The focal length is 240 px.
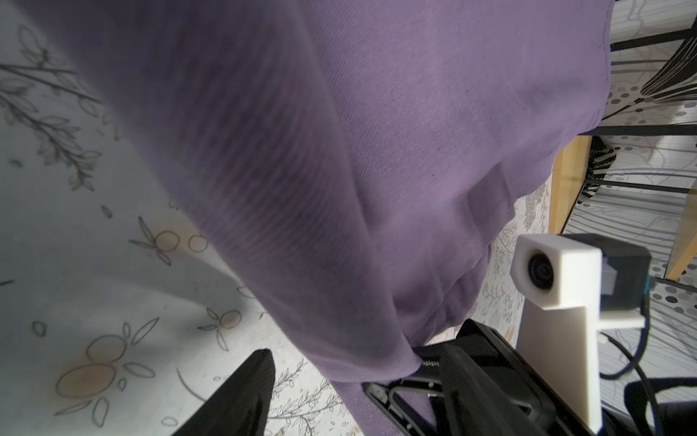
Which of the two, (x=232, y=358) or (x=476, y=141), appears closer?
(x=232, y=358)

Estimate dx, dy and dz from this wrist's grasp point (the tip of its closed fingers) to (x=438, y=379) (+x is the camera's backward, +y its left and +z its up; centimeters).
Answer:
(-3.3, -4.6, -2.9)

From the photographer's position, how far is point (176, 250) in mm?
84

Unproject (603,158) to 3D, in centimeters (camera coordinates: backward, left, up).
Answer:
(-59.2, -61.7, 13.5)

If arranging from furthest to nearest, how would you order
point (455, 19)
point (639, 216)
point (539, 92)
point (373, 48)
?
point (639, 216) > point (539, 92) > point (455, 19) > point (373, 48)

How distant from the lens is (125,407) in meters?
0.09

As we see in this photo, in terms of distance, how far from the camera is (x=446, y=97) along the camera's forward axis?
12.3cm

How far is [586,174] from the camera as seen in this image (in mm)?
636

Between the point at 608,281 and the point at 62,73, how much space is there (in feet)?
0.68

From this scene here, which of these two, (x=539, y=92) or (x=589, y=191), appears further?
(x=589, y=191)

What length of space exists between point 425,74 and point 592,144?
720 millimetres

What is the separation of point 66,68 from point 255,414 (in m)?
0.11

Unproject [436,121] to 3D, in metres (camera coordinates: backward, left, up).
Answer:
(-0.121, -0.043, 0.045)

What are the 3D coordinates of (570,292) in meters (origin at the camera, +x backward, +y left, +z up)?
(-0.117, -0.106, -0.034)

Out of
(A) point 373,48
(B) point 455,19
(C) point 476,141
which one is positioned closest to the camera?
(A) point 373,48

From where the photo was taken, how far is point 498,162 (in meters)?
0.17

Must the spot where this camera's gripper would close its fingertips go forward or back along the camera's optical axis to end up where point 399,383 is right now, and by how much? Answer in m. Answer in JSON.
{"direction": "forward", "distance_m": 0.035}

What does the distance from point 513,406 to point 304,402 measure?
0.399 feet

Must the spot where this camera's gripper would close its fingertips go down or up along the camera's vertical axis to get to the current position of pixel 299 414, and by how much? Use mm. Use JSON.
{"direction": "down", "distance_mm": 59}

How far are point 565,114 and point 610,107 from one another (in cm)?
48.5

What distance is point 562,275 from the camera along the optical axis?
0.386 feet

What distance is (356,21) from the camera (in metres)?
0.09

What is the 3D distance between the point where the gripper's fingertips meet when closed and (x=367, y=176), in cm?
6.8

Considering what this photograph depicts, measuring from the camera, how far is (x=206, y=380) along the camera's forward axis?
4.03 inches

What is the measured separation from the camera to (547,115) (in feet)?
0.61

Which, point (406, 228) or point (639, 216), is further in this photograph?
point (639, 216)
